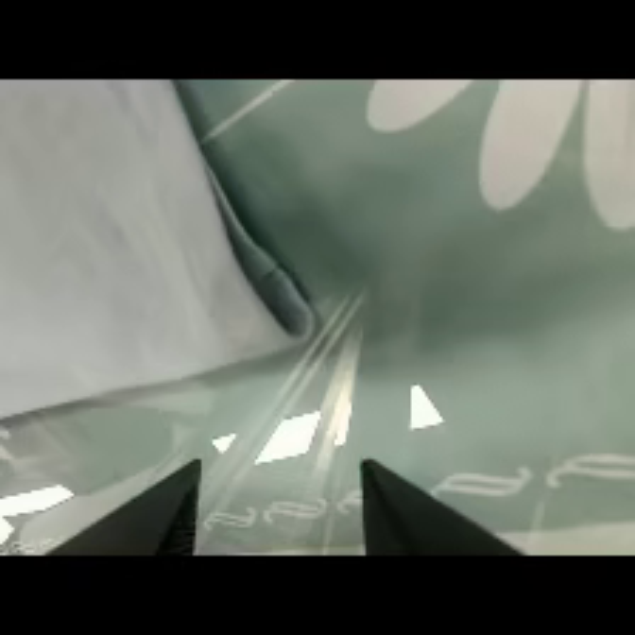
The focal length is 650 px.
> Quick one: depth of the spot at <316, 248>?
Estimated at 0.177 metres.
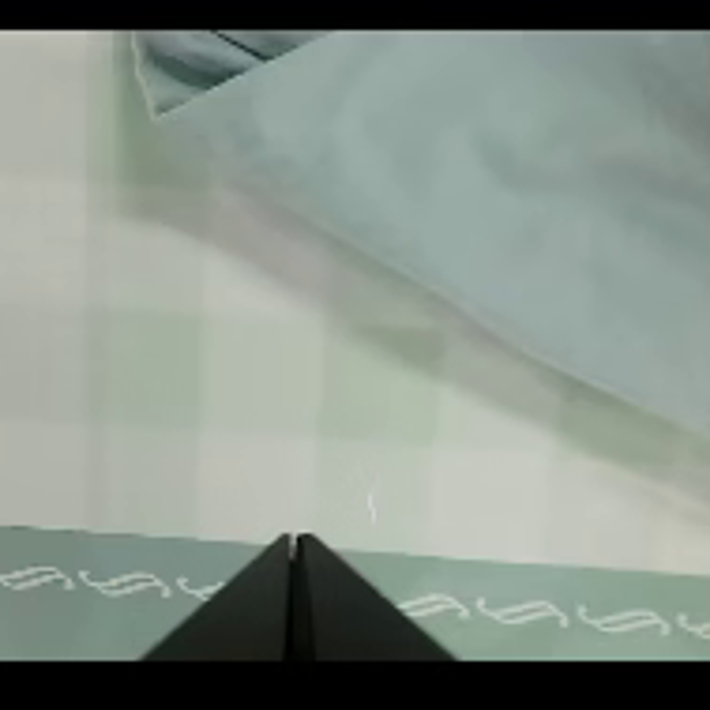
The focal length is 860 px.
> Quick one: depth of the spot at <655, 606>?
Estimated at 0.324 metres.
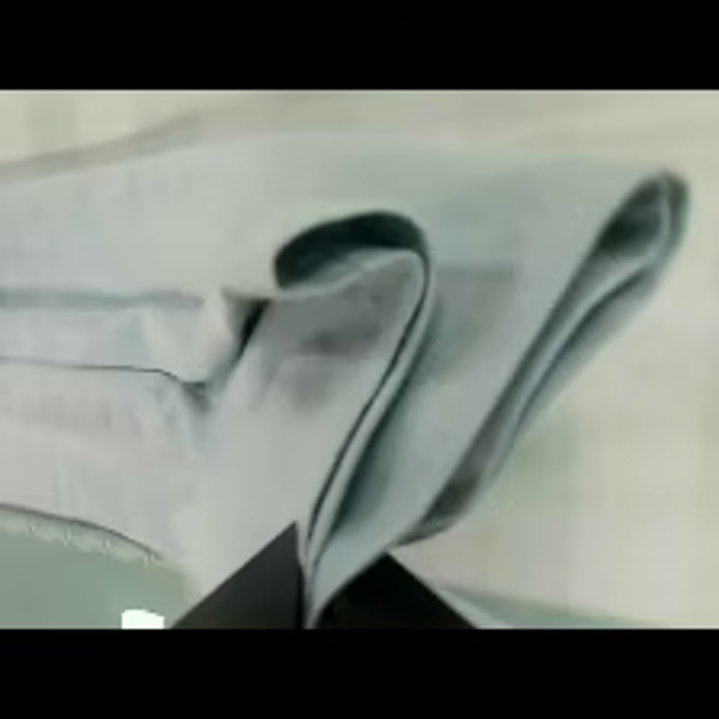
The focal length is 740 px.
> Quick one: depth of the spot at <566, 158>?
Estimated at 0.252 metres.
